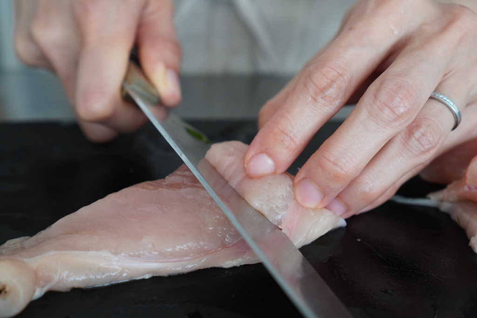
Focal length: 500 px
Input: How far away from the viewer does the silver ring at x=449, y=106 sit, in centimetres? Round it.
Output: about 24 cm
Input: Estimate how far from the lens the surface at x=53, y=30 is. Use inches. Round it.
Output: about 13 in
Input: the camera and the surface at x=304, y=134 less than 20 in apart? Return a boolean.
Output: true
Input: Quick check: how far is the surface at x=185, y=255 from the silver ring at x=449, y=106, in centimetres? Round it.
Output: about 14 cm
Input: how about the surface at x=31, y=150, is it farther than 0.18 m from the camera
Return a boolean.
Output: true
